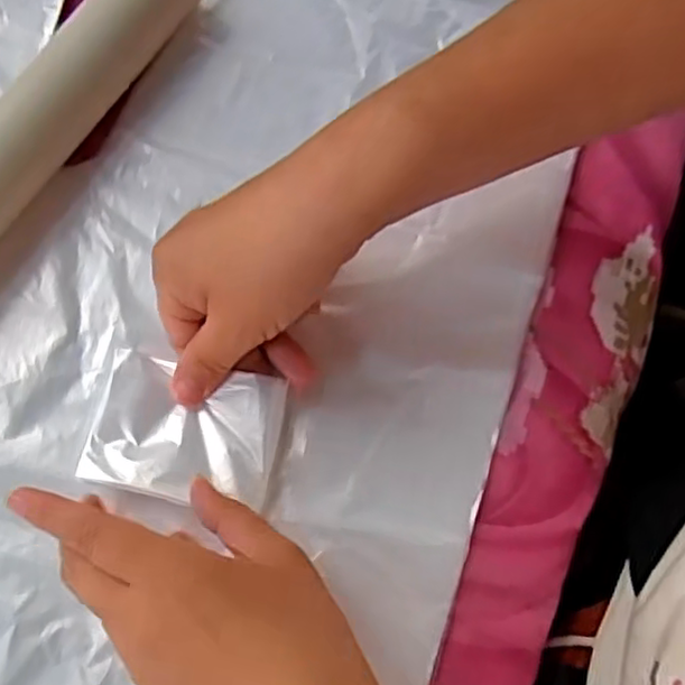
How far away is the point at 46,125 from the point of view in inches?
12.85

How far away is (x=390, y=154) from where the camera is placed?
0.27m

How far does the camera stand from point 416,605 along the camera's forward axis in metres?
0.31

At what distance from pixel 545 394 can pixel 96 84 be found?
24.7cm

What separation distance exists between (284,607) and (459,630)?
10.5 centimetres

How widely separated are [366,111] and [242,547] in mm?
160

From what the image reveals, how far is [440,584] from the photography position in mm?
314

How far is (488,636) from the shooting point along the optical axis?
31.9 centimetres

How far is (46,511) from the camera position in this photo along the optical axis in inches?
9.67

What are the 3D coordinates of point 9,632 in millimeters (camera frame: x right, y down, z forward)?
(-142, 125, 280)

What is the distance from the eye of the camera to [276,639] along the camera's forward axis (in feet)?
0.76

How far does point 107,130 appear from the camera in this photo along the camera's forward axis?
35.3cm

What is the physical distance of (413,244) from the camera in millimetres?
360

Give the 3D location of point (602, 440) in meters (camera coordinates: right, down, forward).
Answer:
(0.111, 0.047, 0.361)

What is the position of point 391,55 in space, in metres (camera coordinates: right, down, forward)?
(0.018, -0.138, 0.395)

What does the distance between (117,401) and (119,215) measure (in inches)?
3.69

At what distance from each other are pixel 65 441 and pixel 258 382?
91mm

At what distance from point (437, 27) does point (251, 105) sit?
0.10 m
